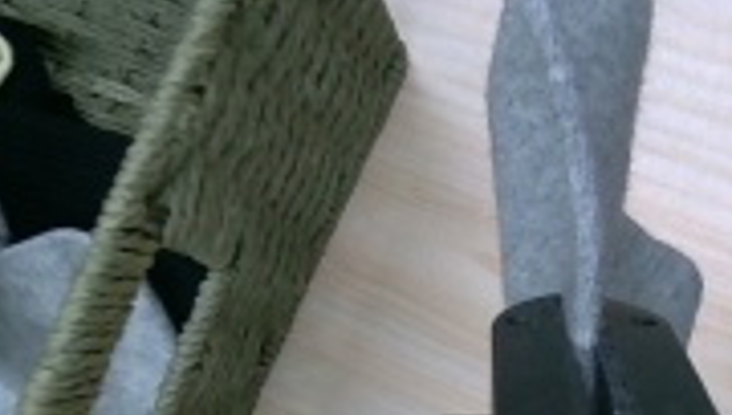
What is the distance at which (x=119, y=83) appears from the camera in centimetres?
31.8

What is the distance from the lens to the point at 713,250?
267 mm

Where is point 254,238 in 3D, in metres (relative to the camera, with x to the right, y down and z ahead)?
(-0.028, 0.009, 0.237)

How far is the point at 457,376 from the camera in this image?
0.28 meters

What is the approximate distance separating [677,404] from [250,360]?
20.4cm

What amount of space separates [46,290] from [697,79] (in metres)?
0.21

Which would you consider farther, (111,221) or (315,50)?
(315,50)

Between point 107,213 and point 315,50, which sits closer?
point 107,213

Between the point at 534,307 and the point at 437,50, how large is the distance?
19.4 cm

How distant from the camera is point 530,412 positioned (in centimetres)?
8.1

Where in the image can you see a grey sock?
(571, 136)

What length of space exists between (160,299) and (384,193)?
0.08 m

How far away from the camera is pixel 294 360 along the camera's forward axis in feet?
0.96

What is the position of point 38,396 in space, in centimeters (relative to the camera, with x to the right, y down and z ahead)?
(-6.2, 3.7, 17.8)

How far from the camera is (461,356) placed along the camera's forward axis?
279 millimetres

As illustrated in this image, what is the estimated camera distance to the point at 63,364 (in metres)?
0.18

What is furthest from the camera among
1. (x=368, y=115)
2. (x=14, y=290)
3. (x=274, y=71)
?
(x=368, y=115)

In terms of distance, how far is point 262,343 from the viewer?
27.6 centimetres
